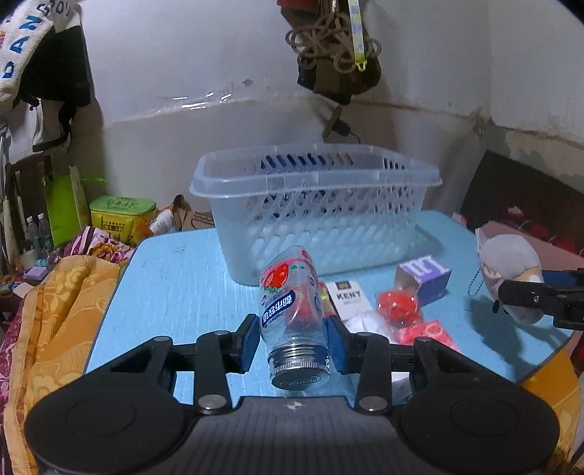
What's the depth to the basket at (318, 219)? Tell me briefly.
The basket at (318, 219) is at a depth of 273 mm.
Need depth of point (427, 209) from the camera. Answer in a sentence.
In this image, the depth of point (427, 209) is roughly 1226 mm.
Next: the Kent pack at (347, 297) or the blue counter at (175, 277), which is closer to the camera? Answer in a sentence.
Of the blue counter at (175, 277) and the Kent pack at (347, 297), the one nearer the lens is the Kent pack.
In terms of distance from the camera, does the bottle at (292, 310) exceed the red ball at (398, 305)?
Nope
Give me the range from the camera to the purple box at (425, 279). Answer in a sentence.
The purple box at (425, 279) has a depth from the camera of 249 mm.
Tell me the distance between the Kent pack at (347, 297) and the red ball at (398, 305). Answer in a sentence.
Taking depth into account, the Kent pack at (347, 297) and the red ball at (398, 305) are 54 mm apart.
I want the depth gap: how far behind point (256, 309) is point (169, 236)? Answer in a sentence.
Along the viewing axis, point (169, 236) lies beyond point (256, 309) by 139 mm.
distance from camera to point (170, 283)? Tell me briefly.
The distance between the lens and point (170, 283) is 312 mm.
